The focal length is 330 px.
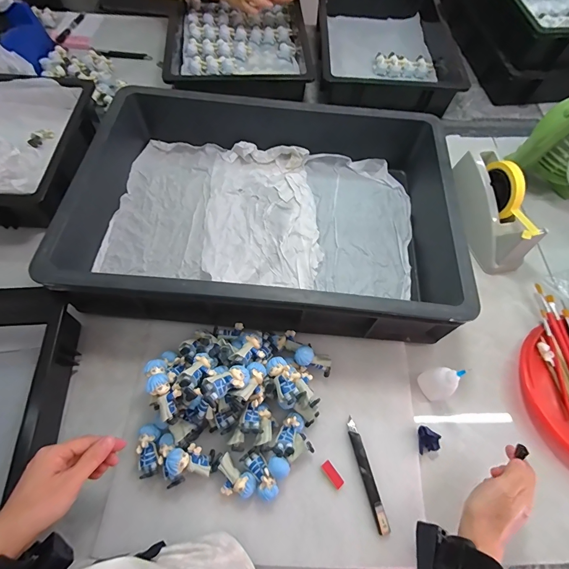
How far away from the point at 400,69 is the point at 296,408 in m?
0.832

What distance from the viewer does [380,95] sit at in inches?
28.35

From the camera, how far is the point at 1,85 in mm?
652

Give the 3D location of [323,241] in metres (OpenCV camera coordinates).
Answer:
(0.071, -0.079, 0.605)

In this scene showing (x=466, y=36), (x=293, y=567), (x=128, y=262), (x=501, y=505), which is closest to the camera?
(x=501, y=505)

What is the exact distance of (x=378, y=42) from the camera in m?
0.872

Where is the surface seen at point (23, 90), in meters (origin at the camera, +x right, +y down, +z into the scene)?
(-0.512, -0.381, 0.653)

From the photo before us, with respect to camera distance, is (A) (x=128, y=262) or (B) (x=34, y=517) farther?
(A) (x=128, y=262)

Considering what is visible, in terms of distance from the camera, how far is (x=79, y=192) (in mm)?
491

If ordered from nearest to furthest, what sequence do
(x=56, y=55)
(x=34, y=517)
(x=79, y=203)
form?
(x=34, y=517)
(x=79, y=203)
(x=56, y=55)

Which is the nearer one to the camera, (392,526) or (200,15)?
(392,526)

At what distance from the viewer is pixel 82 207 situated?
19.61 inches

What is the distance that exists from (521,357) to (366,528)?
0.352 meters

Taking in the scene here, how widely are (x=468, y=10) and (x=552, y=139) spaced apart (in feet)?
1.866

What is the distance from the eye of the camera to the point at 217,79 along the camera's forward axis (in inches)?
26.86

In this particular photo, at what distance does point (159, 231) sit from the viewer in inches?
24.00

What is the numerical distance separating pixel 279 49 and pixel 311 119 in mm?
331

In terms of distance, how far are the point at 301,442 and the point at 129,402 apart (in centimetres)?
25.2

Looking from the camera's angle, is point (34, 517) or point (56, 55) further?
point (56, 55)

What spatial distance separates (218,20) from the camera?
2.704 feet

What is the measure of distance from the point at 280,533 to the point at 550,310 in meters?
0.533

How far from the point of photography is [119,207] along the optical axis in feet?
1.945

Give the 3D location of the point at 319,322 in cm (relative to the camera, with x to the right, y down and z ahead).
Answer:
(5.2, 5.6, 49.9)
